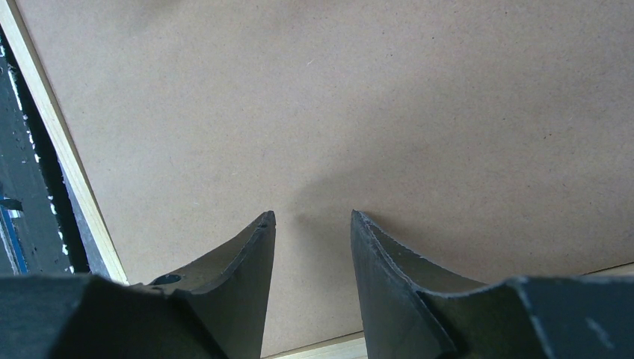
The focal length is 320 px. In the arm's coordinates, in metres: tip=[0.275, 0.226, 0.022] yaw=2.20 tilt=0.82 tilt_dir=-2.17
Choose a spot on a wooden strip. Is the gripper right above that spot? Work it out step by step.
Wooden strip: at (29, 66)
Going straight down, the gripper lands at: (322, 211)
Gap right in the picture ~ -0.214 m
Gap up in the picture ~ 0.088 m
Picture right, in the arm's axes = (cos(yaw), sin(yaw)) = (cos(2.20), sin(2.20)) = (-0.589, 0.808)
Picture up, in the arm's axes = (-sin(yaw), cos(yaw)) = (-0.808, -0.589)
Move = gap right * picture right + gap up * picture up = -0.214 * (-0.589, 0.808) + 0.088 * (-0.808, -0.589) = (0.055, -0.225) m
Goal = tip + move = (0.275, 0.226) + (0.055, -0.225) = (0.330, 0.001) m
Distance to move = sqrt(0.055**2 + (-0.225)**2) = 0.232 m
Lined up (within 0.02 m)? 0.232 >= 0.02, so no
